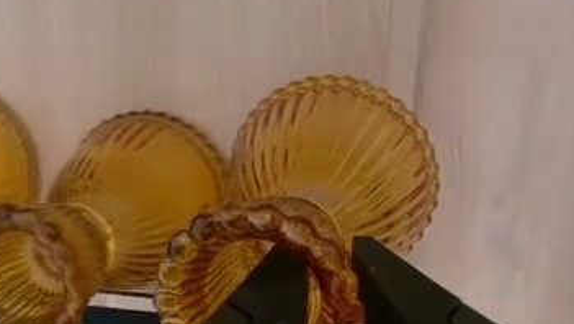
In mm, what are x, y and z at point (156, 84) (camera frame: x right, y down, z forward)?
(-50, -30, 202)

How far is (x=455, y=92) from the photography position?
12.98 inches

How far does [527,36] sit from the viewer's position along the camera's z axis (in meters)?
0.319

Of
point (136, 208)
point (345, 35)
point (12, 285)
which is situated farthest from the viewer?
point (345, 35)

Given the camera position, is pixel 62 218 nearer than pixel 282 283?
No

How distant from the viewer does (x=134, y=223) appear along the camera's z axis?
0.158 metres

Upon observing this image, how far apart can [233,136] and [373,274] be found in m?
0.124

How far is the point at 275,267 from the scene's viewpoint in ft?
0.289

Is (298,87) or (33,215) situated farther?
(298,87)

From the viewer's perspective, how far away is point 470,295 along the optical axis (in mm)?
349

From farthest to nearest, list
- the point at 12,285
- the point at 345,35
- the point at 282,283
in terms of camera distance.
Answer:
the point at 345,35, the point at 12,285, the point at 282,283

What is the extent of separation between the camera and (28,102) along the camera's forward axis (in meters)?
0.210

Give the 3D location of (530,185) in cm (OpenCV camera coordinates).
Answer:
(15.3, 1.5, 33.3)

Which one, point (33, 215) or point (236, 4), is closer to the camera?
point (33, 215)

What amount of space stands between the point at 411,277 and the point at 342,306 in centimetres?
1.5

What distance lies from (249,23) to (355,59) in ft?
0.134

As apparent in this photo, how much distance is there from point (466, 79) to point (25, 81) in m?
0.246

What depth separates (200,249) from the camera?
0.097m

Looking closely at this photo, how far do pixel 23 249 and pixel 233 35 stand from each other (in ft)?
0.345

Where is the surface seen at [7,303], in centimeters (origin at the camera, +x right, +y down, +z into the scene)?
(-6.7, 3.4, 12.4)

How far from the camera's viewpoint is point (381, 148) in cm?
15.2

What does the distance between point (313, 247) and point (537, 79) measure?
0.924 feet

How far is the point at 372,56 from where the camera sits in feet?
0.624
